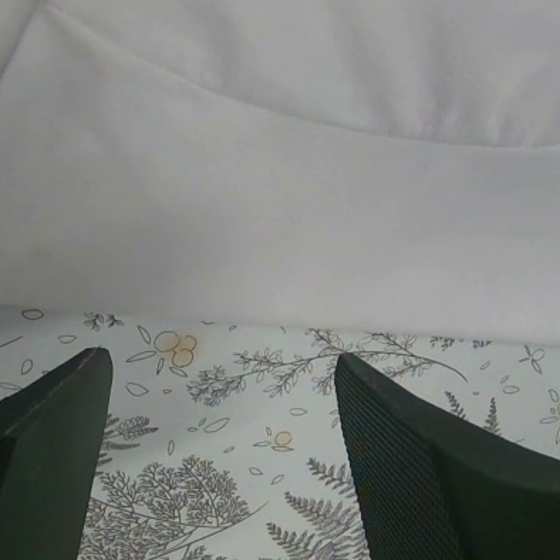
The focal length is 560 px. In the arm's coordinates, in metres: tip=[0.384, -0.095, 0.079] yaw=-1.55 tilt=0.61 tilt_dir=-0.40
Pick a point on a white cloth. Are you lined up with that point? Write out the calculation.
White cloth: pixel (302, 137)
Spot straight below the gripper: (173, 291)
Offset right in the image ~ 0.048 m
Offset up in the image ~ 0.055 m
Image right, in the arm's axes = (cos(yaw), sin(yaw)) = (cos(-1.55), sin(-1.55)) = (0.021, -1.000)
Image up, in the arm's axes = (-sin(yaw), cos(yaw)) = (1.000, 0.021)
Move = offset right * image right + offset up * image up = 0.048 * (0.021, -1.000) + 0.055 * (1.000, 0.021) = (0.056, -0.047) m
Target = tip + move = (0.384, -0.095) + (0.056, -0.047) = (0.440, -0.142) m
Length of the move = sqrt(0.056**2 + (-0.047)**2) = 0.073 m
Lined up (within 0.02 m)? 0.073 >= 0.02, so no
